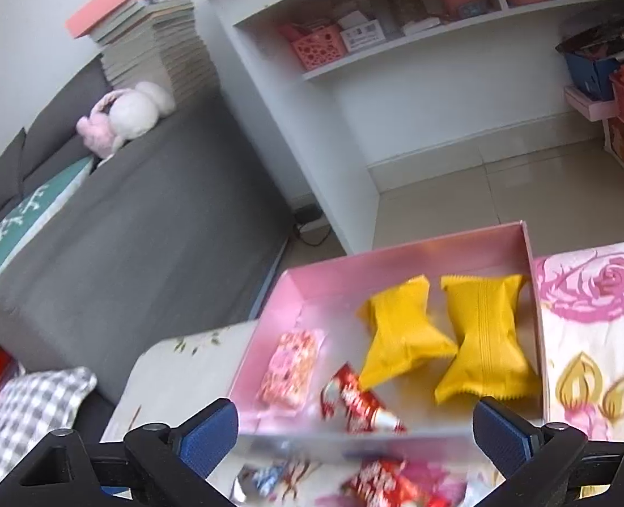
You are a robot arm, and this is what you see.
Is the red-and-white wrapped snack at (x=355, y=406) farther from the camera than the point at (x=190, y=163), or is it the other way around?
The point at (x=190, y=163) is deeper.
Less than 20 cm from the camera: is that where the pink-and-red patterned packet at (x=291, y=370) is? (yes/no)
No.
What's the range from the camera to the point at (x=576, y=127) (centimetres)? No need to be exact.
That's 99 cm.
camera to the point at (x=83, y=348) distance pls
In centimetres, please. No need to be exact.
The camera is 57 cm from the point at (x=83, y=348).
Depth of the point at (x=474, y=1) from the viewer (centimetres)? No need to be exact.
The camera is 76 cm from the point at (x=474, y=1).
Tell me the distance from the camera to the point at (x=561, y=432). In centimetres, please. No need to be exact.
Maybe 8 cm.
